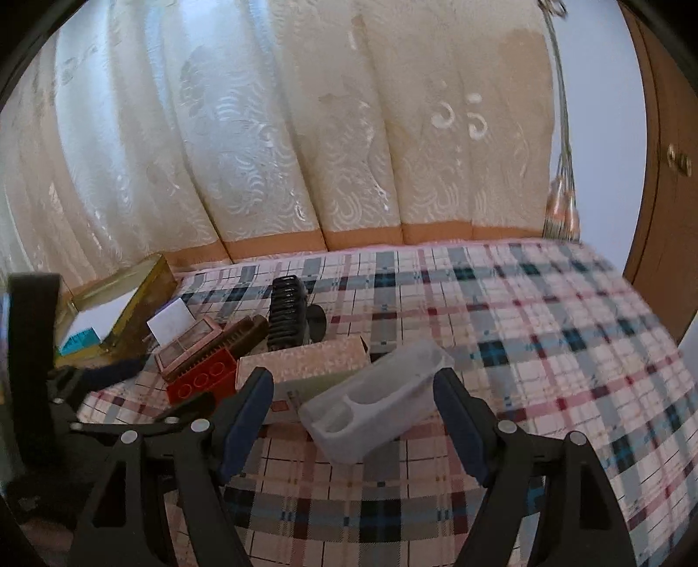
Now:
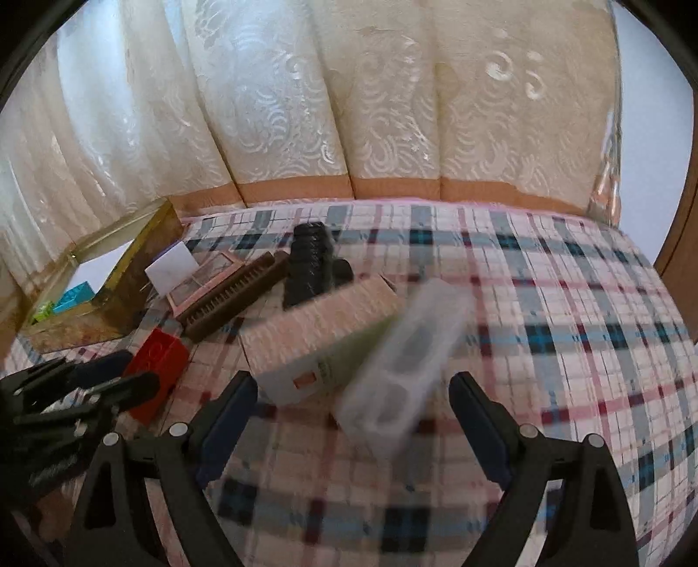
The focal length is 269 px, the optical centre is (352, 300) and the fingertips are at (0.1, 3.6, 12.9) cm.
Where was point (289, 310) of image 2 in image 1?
[273, 350]
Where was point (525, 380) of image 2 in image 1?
[479, 389]
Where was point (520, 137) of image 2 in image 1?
[469, 177]
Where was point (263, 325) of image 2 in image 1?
[255, 355]
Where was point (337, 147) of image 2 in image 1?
[308, 206]
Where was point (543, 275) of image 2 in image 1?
[497, 298]
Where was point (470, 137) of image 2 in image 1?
[423, 184]
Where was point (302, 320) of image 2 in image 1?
[284, 359]
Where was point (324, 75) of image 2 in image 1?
[292, 141]
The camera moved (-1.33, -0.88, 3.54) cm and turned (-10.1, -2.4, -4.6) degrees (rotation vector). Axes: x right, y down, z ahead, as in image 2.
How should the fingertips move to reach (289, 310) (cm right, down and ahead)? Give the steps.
Match in image 1: (273, 350)
Lens distortion: too large to triangulate
Estimated depth ≈ 13.9 cm
Right of the camera = (x − centre x) × depth / focal length = (289 − 352) × 13.9 / 269 = -3.3 cm
Down from the camera = (y − centre y) × depth / focal length = (310 − 300) × 13.9 / 269 = 0.5 cm
From the fingertips = (right, down, depth) − fingertips = (-3.3, 0.5, 13.9) − (0.1, 3.6, 12.9) = (-3.4, -3.1, 1.0) cm
Between the fingers? no
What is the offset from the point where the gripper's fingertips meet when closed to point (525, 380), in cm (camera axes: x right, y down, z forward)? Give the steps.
Match in image 1: (479, 389)
Lens distortion: too large to triangulate
Estimated depth ≈ 12.8 cm
Right of the camera ≈ 10.1 cm
Down from the camera ≈ 4.7 cm
From the fingertips = (right, down, depth) − fingertips = (10.1, 4.7, 12.8) − (0.1, 3.6, 12.9) = (10.0, 1.1, -0.1) cm
Between the fingers? no
